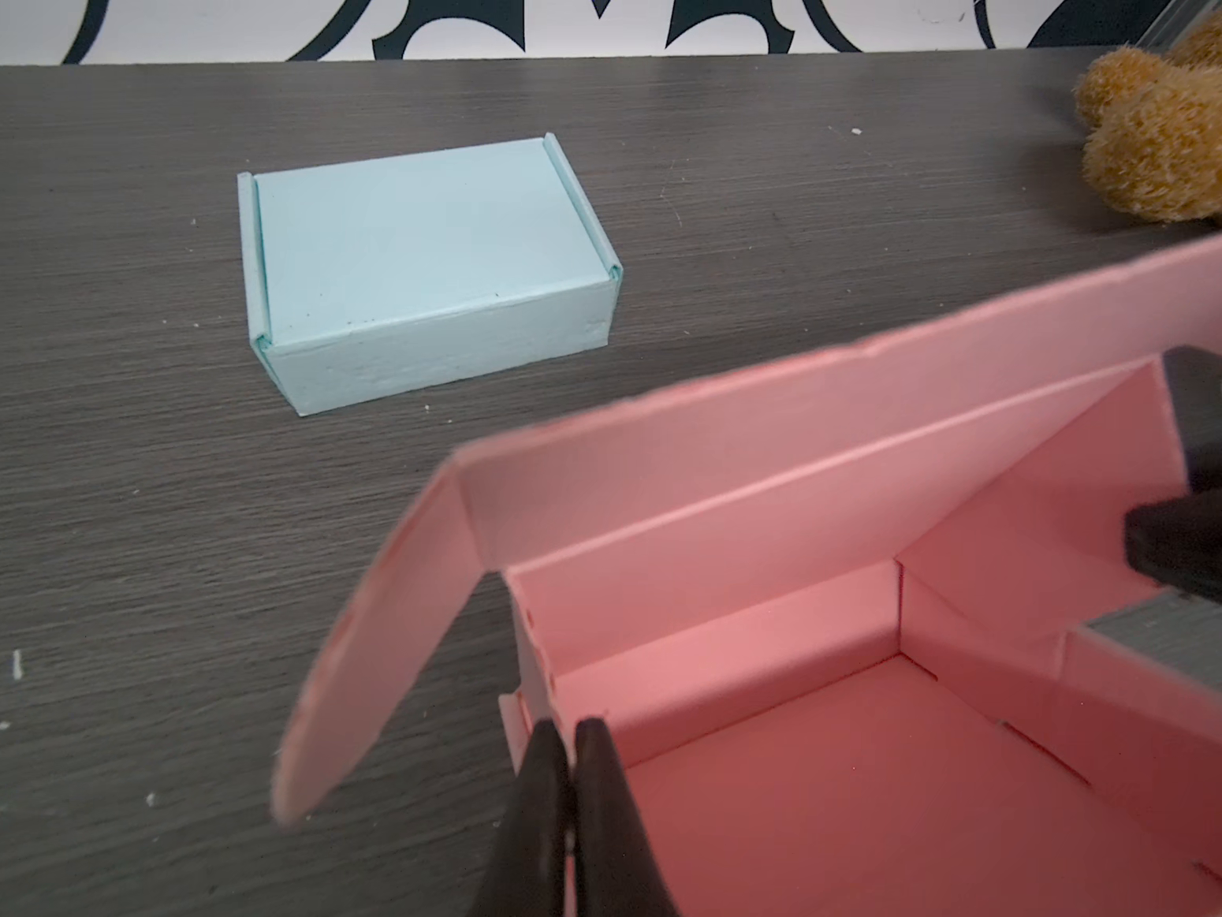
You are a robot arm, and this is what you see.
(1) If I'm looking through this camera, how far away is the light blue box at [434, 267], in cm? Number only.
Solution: 22.7
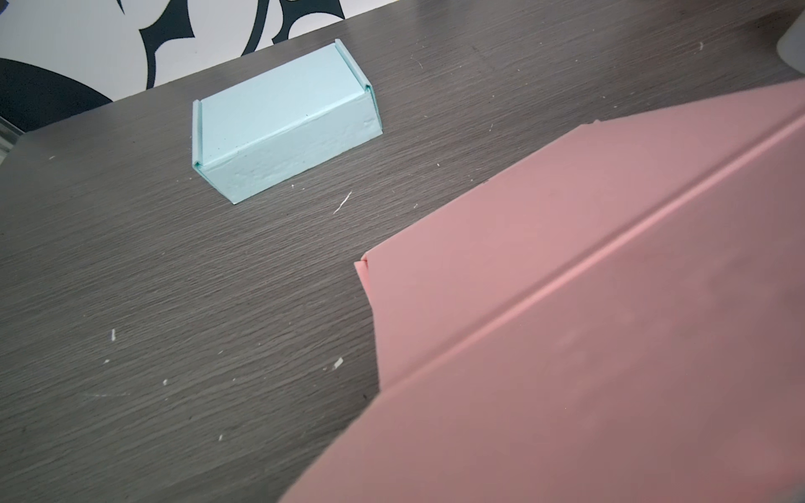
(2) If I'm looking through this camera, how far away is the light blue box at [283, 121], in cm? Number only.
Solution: 23.0
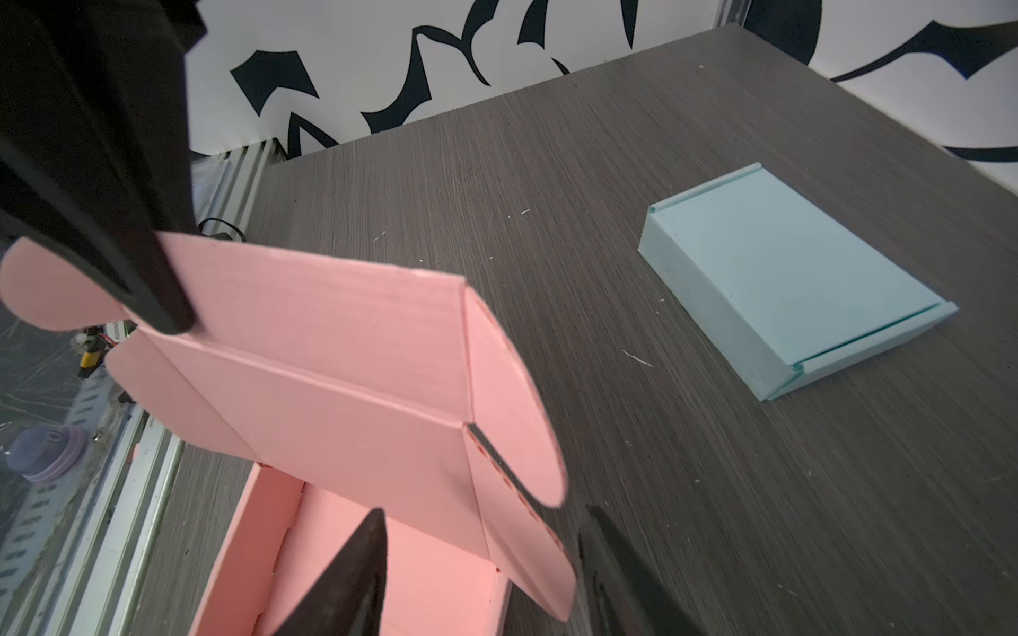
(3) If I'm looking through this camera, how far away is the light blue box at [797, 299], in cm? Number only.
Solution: 22.5
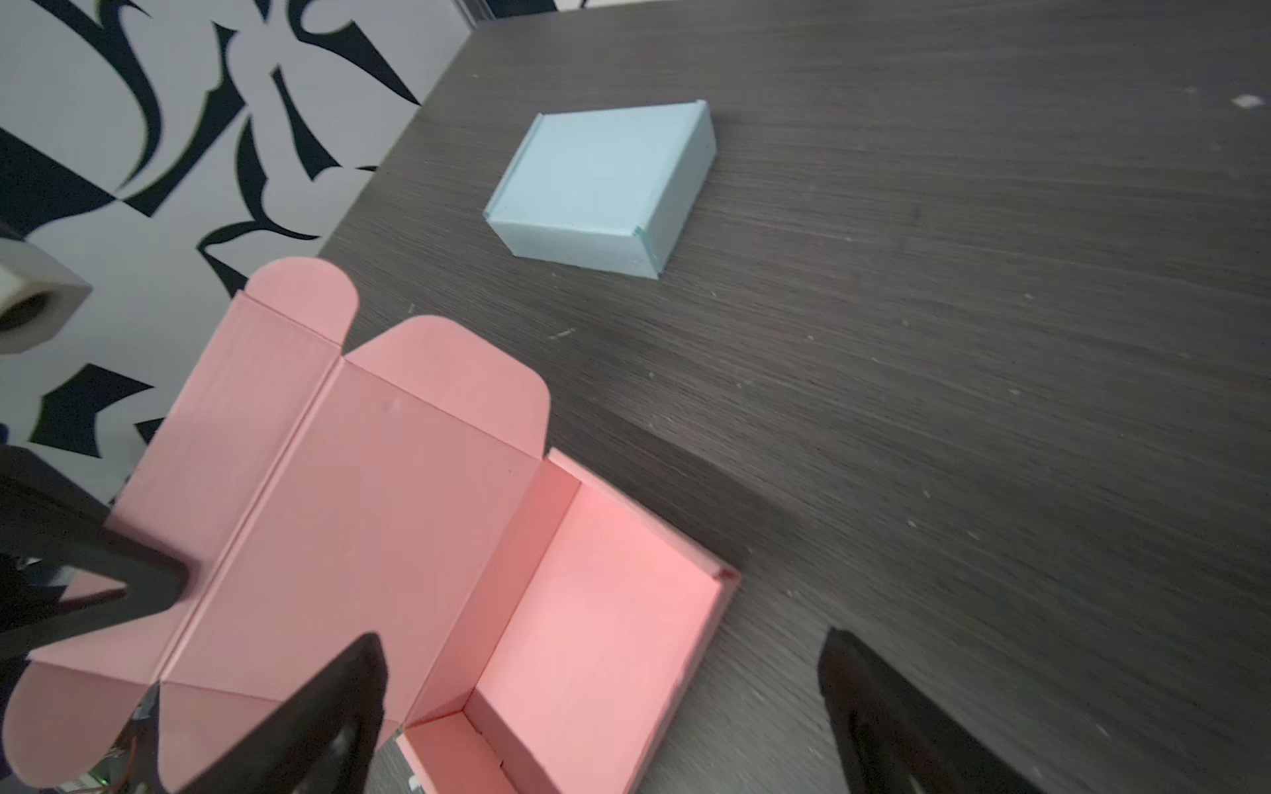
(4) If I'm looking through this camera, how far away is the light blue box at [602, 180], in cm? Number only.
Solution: 30.9
